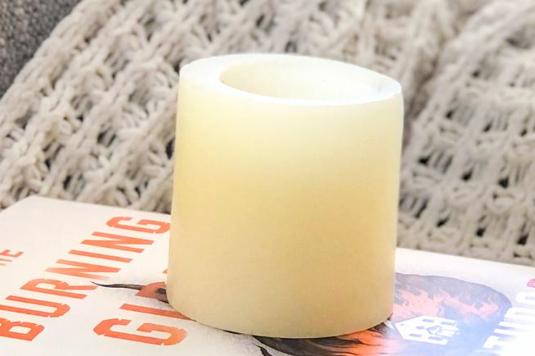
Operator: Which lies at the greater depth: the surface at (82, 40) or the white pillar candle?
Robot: the surface at (82, 40)
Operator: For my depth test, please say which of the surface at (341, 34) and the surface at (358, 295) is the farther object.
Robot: the surface at (341, 34)
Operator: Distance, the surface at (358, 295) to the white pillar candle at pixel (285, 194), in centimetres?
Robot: about 4.4 centimeters
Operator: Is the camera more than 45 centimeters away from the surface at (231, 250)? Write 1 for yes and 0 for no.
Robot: 1
